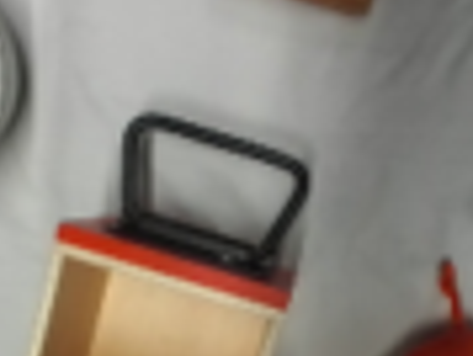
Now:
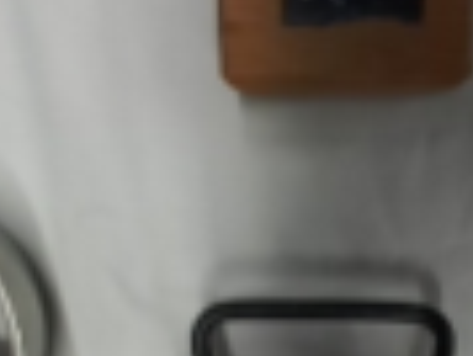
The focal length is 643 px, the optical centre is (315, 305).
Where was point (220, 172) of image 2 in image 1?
[180, 22]
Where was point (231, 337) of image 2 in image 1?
[155, 141]
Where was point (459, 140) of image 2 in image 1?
[357, 54]
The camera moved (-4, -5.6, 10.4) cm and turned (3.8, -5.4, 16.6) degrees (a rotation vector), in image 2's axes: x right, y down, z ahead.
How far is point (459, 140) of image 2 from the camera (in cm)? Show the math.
In image 1: (357, 54)
Lens distortion: small
Corrected for the turn = (357, 54) rotated by (-3.8, 5.4, -16.6) degrees = (349, 90)
Disparity in x = 349 − 459 = -110 px
Pixels from centre = 349 − 315 = 34 px
Depth = (focal length × move right − pixels from centre × move ahead) ÷ disparity = (643 × (-4) − 34 × 10.4) ÷ (-110) = (-2572 − 353.6) ÷ (-110) = -2925.6 ÷ (-110) = 26.6 cm
